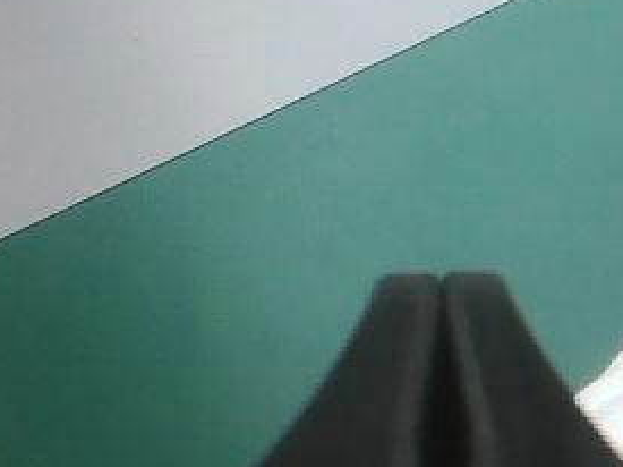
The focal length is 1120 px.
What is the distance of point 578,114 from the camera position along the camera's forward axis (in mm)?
727

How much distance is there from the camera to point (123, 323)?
71.8 centimetres

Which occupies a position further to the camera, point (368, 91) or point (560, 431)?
point (368, 91)

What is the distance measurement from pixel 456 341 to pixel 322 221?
24.64 inches

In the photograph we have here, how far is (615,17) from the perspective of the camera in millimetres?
770

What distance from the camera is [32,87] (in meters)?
2.109

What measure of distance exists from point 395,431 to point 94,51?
6.911 ft

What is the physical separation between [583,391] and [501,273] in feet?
0.325

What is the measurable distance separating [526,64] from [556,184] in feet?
0.362

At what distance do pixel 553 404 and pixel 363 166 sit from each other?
657 mm

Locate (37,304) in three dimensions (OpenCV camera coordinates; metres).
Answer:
(-0.169, 0.042, 0.743)

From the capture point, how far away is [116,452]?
66.5 centimetres

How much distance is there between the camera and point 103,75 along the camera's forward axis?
207.0cm

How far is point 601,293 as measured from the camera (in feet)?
2.110

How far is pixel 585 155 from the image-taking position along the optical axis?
2.315 feet

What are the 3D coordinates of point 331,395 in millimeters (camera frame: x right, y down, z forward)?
(2, 13, 93)

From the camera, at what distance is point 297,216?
0.734 metres

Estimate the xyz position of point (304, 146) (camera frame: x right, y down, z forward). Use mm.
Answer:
(-5, -59, 769)

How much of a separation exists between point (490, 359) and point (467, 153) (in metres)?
0.643

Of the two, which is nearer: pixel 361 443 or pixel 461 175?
pixel 361 443
